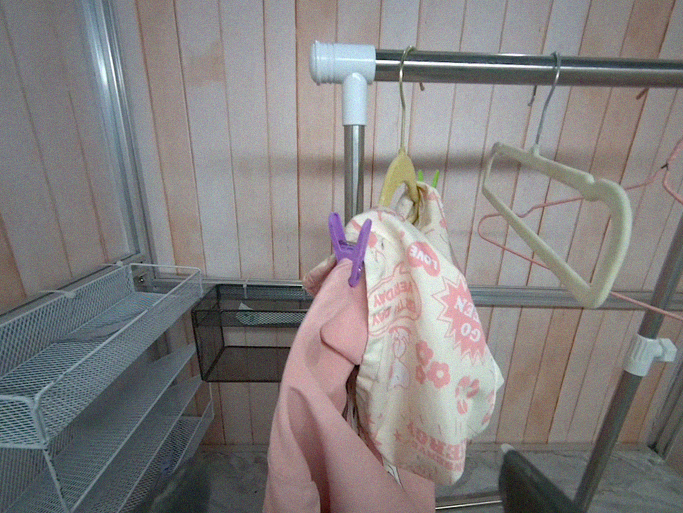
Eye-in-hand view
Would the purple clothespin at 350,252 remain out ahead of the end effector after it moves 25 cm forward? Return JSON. {"estimate": false}
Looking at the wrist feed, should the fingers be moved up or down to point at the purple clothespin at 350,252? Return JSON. {"estimate": "up"}
